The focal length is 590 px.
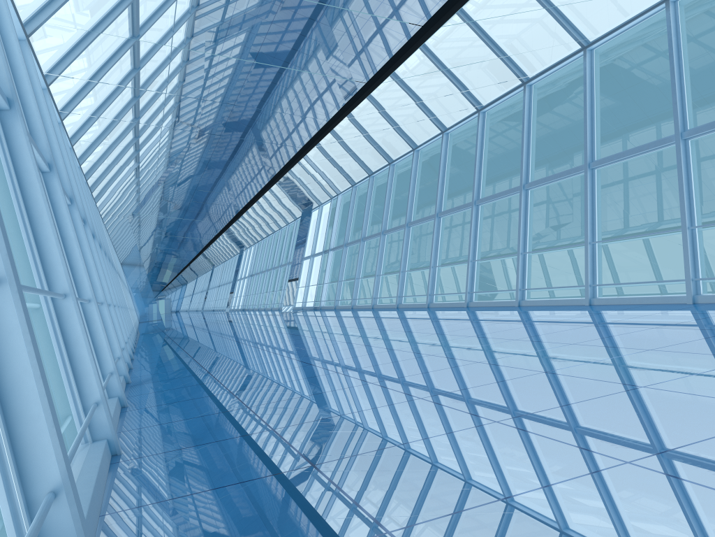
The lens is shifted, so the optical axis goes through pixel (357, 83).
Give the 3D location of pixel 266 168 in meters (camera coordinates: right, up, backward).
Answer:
(-2.17, -2.00, -14.08)

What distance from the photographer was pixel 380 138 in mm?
14109

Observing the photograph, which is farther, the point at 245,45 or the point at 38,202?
the point at 245,45

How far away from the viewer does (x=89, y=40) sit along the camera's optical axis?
7.99m

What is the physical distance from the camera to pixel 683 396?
125 inches

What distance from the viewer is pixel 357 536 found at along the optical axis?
6.37ft

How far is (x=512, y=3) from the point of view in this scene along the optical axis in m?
7.11

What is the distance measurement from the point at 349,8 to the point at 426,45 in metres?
1.41

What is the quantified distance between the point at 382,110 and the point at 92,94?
504cm

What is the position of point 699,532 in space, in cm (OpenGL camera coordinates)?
(97, -127, -168)

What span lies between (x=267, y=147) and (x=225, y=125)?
1.47 m

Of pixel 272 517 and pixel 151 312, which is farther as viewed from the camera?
pixel 151 312

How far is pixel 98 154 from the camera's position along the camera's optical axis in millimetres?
13852

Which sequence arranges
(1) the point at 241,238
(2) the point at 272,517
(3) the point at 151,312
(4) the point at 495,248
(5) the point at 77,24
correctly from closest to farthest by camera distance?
(2) the point at 272,517
(5) the point at 77,24
(3) the point at 151,312
(1) the point at 241,238
(4) the point at 495,248

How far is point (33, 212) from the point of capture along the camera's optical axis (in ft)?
12.5

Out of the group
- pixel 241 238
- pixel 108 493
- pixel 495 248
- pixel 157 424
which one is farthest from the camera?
pixel 495 248

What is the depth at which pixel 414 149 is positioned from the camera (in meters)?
18.3

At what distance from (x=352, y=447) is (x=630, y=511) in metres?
1.54

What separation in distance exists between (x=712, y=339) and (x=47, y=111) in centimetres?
775

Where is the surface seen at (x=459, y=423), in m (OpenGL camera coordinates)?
(0.56, -1.84, -3.21)

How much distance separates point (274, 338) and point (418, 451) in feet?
29.5

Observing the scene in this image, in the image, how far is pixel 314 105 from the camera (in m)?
9.83
